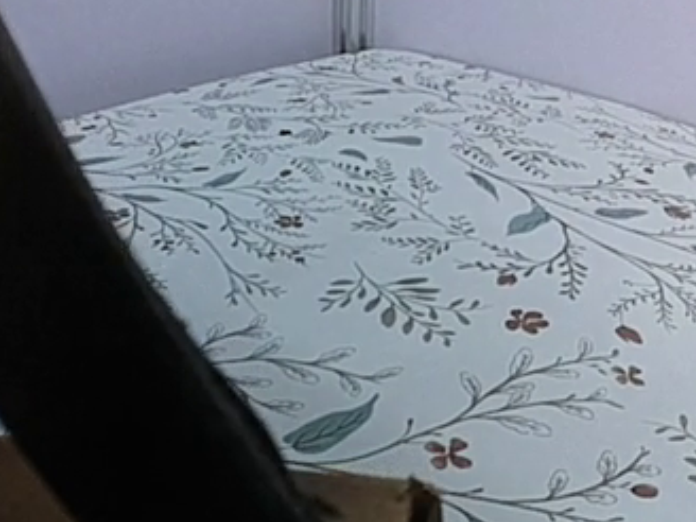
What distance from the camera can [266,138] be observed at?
45.3 centimetres

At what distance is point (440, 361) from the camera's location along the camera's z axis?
24.3 centimetres

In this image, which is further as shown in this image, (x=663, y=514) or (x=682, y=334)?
(x=682, y=334)

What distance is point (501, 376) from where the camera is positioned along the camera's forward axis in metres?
0.235

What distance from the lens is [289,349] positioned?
0.250m

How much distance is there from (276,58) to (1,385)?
700 millimetres

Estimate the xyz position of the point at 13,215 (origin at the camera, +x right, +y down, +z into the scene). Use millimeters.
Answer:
(-14, -2, 29)

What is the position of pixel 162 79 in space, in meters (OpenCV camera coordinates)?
(-0.164, -0.162, 0.616)

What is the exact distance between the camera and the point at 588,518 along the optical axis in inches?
6.97

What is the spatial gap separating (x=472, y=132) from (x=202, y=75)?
292 millimetres

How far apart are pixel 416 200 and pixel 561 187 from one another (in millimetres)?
85

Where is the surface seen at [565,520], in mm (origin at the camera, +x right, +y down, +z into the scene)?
(58, 68, 177)

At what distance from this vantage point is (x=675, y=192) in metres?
0.383

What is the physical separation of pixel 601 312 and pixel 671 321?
0.094ft

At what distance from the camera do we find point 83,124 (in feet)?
1.648

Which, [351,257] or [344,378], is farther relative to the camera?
[351,257]

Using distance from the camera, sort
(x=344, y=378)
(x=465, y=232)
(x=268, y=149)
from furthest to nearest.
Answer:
1. (x=268, y=149)
2. (x=465, y=232)
3. (x=344, y=378)

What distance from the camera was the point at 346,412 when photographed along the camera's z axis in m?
0.219

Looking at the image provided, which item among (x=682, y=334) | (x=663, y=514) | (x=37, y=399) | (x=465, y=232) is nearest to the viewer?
(x=37, y=399)

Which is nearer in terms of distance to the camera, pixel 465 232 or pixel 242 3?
pixel 465 232

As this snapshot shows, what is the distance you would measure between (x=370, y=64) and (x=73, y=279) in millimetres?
635

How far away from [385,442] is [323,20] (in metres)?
0.597

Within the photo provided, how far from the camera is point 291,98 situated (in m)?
0.537
